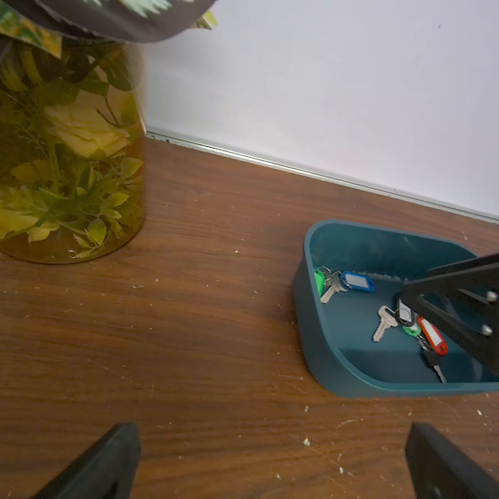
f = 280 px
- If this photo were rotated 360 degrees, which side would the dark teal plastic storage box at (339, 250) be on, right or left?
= right
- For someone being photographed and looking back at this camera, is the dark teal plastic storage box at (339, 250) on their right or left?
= left
